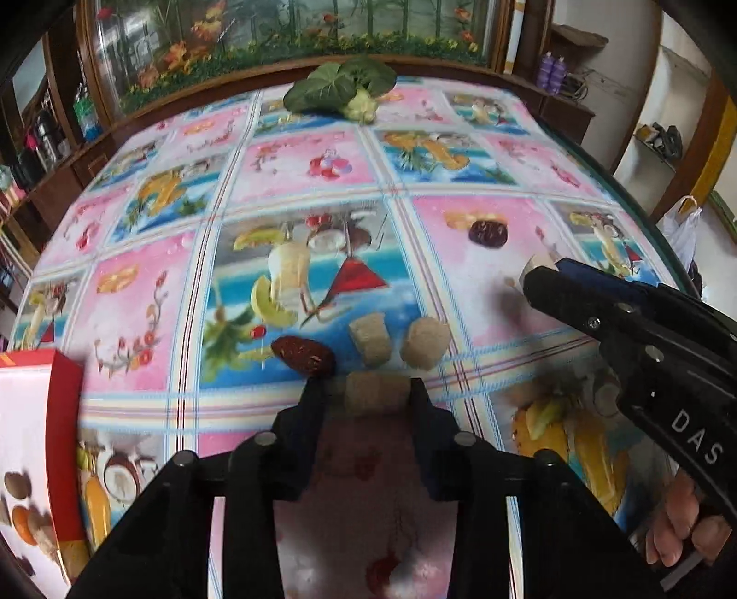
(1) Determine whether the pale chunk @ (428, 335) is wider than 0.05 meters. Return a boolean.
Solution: false
